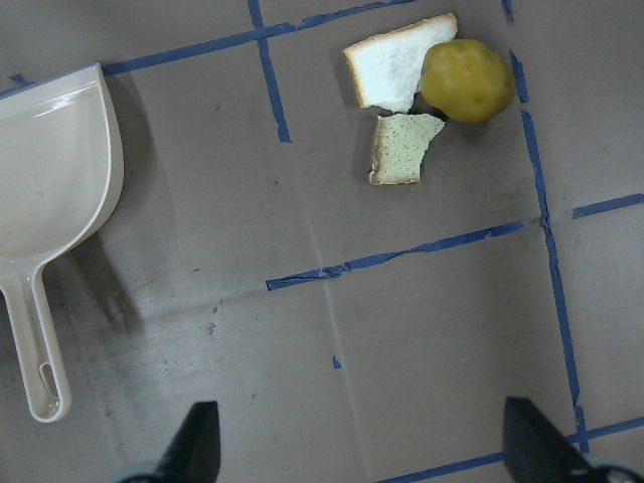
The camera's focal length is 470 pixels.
Q: I need the actual distance from the yellow lemon-like fruit @ (465, 81) to the surface at (565, 121), not the on-screen one. (in mm)
A: 132 millimeters
Q: the depth at the yellow lemon-like fruit @ (465, 81)? (in mm)
A: 405 millimeters
Q: Need depth of the surface at (287, 266) from the camera. (in mm)
A: 471 millimeters
Q: In the actual world, the surface at (205, 78) is how far from the surface at (497, 143)? (in mm)
A: 292 millimeters
Q: For this image, is the surface at (497, 143) less than 200 millimeters away from the camera?
A: no
Q: Give the 3D distance separating the surface at (287, 266) and the surface at (328, 35). (in mm)
A: 227 millimeters
